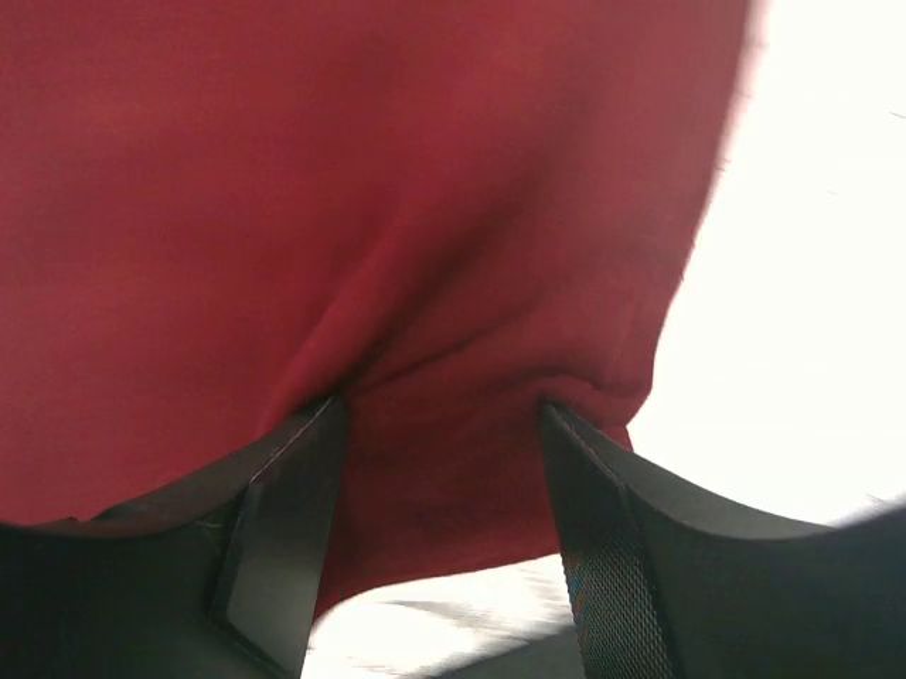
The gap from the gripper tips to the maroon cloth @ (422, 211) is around 55 mm.
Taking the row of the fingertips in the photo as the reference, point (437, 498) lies below it.
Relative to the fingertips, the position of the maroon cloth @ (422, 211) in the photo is higher.
